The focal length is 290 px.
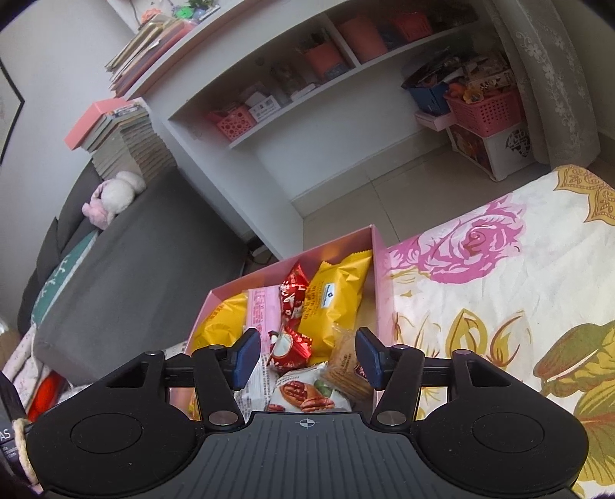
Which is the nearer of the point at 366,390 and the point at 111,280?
the point at 366,390

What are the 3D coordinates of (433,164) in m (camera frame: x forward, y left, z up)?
(0.931, -0.457, 0.370)

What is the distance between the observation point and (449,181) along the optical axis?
2.708 ft

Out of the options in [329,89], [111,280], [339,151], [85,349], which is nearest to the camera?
[85,349]

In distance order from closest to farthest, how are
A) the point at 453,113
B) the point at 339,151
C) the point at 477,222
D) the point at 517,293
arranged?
the point at 517,293
the point at 477,222
the point at 453,113
the point at 339,151

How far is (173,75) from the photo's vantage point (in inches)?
19.36

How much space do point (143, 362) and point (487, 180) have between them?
36.34 inches

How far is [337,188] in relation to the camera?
111.4cm

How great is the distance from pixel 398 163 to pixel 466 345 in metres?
0.99

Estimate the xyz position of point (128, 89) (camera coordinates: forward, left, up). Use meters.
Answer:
(0.447, 0.392, 0.386)

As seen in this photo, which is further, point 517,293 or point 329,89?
point 329,89

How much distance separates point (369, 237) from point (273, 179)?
2.865ft

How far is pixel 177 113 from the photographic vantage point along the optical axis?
60.1cm

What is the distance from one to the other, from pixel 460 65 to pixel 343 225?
26.22 inches

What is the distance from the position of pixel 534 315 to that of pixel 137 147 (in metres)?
1.03

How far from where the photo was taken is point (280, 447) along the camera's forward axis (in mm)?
48

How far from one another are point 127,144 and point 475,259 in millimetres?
946

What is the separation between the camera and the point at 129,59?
400 millimetres

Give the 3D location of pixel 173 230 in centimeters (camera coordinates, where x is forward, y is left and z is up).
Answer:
(81.3, 41.4, 10.7)

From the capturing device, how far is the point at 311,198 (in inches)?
45.02

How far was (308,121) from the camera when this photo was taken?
946mm

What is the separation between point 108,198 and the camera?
662 mm

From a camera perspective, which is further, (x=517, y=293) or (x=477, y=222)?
(x=477, y=222)
